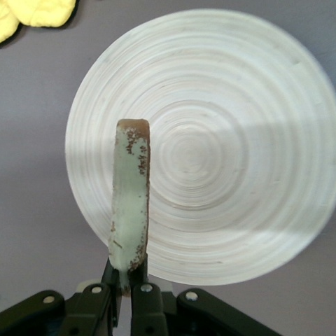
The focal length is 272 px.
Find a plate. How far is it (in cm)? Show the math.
Pixel: (256, 140)
Edge pixels: (90, 70), (326, 223)
Size in pixels = sqrt((326 - 90)**2 + (223 - 70)**2) = 281 px
True size ~ 29.6 cm
Depth = focal length * true size / size in pixels = 272 * 29.6 / 281 = 28.7 cm
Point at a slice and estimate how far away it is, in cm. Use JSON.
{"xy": [130, 210], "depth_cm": 12.4}
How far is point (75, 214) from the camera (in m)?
0.399
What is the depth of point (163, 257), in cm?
33.9
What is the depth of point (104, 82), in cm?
31.2
